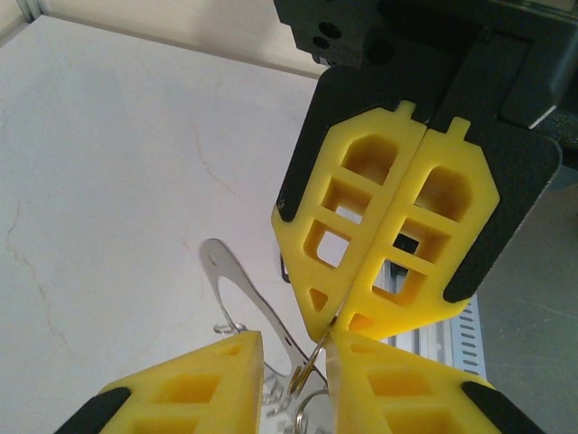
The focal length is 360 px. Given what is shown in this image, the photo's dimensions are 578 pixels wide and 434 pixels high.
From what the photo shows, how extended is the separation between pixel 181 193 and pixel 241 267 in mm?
144

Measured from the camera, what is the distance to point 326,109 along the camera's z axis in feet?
0.267

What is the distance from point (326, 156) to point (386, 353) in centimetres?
4.5

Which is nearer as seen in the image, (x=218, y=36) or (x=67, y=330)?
(x=67, y=330)

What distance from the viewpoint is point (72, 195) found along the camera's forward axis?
1.561ft

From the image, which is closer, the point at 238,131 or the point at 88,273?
the point at 88,273

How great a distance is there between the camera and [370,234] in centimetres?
8.3

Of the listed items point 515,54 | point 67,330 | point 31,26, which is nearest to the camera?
point 515,54

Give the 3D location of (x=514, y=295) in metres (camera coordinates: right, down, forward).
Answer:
(0.307, 0.107, 0.480)

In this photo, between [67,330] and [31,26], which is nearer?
[67,330]

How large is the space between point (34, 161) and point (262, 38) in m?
0.444

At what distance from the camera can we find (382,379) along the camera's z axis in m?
0.072

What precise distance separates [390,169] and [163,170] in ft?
1.608

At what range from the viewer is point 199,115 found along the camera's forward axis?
59.4cm

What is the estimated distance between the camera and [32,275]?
1.343 feet

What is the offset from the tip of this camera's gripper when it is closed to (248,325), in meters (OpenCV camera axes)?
(-0.049, 0.092, 0.317)

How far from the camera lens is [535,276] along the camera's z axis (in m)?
0.503

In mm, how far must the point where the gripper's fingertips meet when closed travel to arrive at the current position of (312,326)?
7

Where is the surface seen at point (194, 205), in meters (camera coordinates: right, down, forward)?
(-0.131, -0.015, 0.493)

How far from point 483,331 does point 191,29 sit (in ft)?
2.344

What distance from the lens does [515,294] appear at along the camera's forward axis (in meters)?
0.481

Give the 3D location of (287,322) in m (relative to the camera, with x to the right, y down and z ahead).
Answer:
(-0.002, 0.124, 0.418)

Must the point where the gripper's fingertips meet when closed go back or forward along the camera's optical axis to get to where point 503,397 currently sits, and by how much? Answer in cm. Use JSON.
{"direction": "back", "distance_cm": 3.4}

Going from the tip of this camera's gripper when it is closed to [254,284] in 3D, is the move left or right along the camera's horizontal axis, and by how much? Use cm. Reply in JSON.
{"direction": "left", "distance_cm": 4.5}

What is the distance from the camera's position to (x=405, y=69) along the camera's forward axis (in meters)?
0.077

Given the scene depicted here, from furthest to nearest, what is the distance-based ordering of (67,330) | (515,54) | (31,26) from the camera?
(31,26) → (67,330) → (515,54)

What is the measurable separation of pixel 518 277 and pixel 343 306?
517 millimetres
